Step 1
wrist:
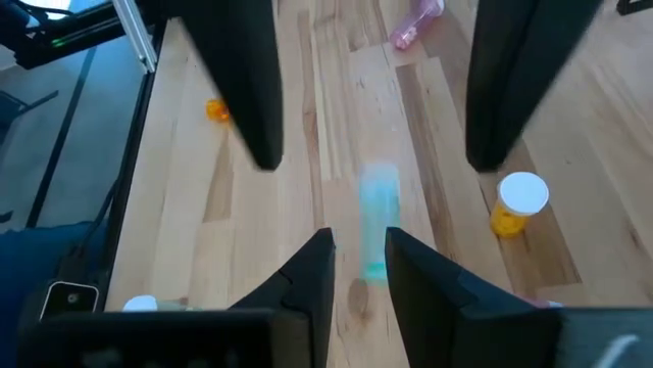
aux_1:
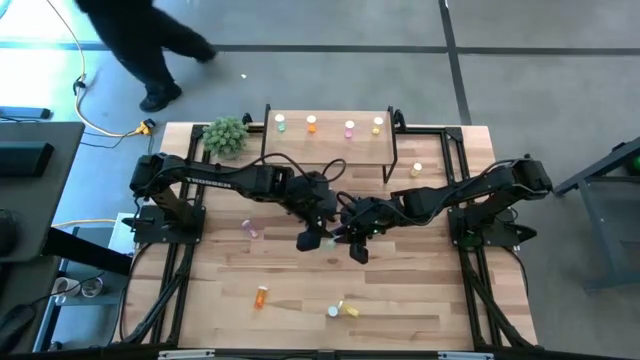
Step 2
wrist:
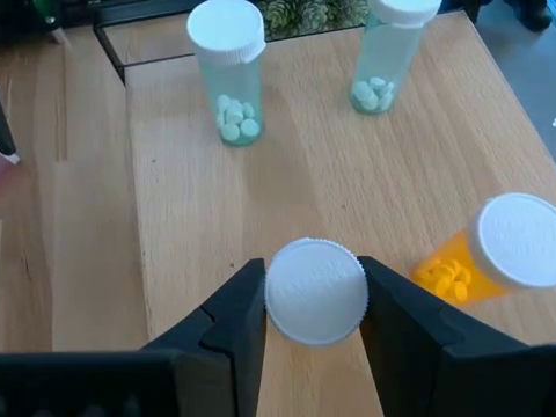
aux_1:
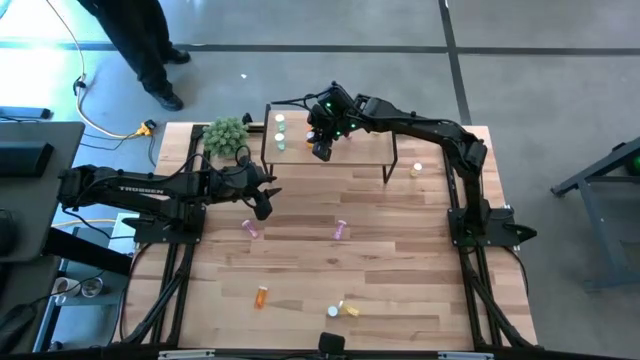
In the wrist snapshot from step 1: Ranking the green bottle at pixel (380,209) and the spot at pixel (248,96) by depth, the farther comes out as the green bottle at pixel (380,209).
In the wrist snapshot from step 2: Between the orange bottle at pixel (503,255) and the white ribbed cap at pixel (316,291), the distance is 2.0 in.
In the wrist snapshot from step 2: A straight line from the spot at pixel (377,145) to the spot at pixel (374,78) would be 1.2 in long.
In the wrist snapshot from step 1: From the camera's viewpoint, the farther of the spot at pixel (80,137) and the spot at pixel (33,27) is the spot at pixel (80,137).
